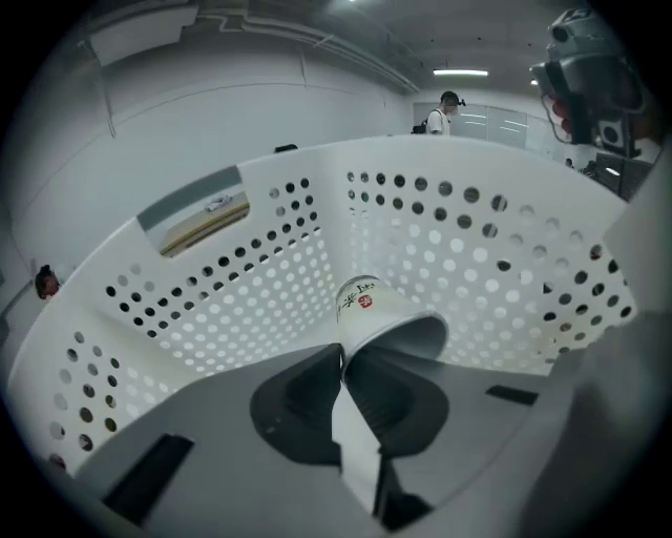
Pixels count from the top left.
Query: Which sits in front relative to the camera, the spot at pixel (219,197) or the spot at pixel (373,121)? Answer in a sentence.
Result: The spot at pixel (219,197) is closer to the camera.
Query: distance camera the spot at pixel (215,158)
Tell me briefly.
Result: 1.36m from the camera.
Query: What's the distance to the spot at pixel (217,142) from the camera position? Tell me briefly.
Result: 1.29m or so.
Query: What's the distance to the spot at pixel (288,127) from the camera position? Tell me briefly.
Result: Somewhere near 1.78m.
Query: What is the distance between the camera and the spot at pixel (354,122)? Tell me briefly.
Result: Close to 2.48m.
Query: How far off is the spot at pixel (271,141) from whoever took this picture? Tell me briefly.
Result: 1.73m from the camera.
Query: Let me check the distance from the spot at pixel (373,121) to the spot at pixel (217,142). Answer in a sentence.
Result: That's roughly 3.20m.
